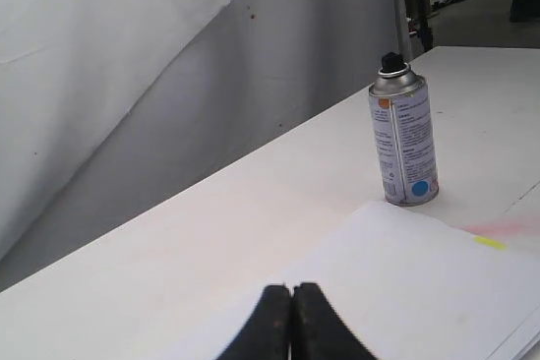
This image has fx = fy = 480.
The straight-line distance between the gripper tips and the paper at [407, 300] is 12.3 inches.
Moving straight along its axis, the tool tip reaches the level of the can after 15.2 inches.
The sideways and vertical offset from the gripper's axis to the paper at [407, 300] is 3.9 inches right and 5.7 inches down.
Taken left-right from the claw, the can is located 4.6 inches right.
